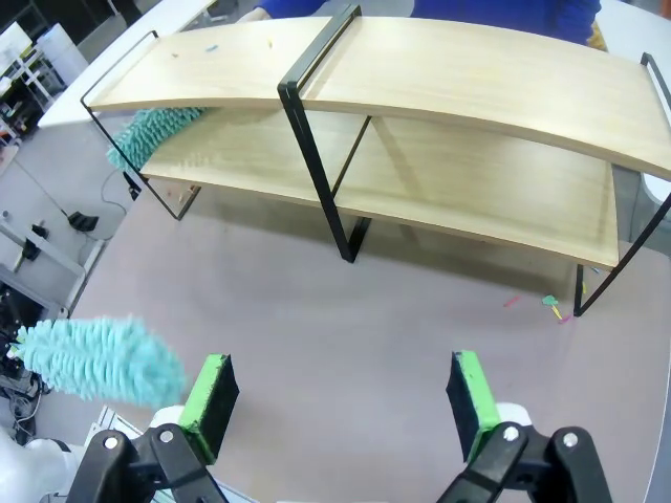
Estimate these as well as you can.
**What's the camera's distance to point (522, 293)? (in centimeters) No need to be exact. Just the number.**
56

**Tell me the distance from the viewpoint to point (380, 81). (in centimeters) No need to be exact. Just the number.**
35

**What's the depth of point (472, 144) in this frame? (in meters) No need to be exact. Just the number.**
0.52

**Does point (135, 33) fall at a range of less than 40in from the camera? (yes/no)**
no

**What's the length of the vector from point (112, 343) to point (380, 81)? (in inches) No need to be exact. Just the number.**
14

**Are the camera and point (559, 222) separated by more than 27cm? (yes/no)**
yes

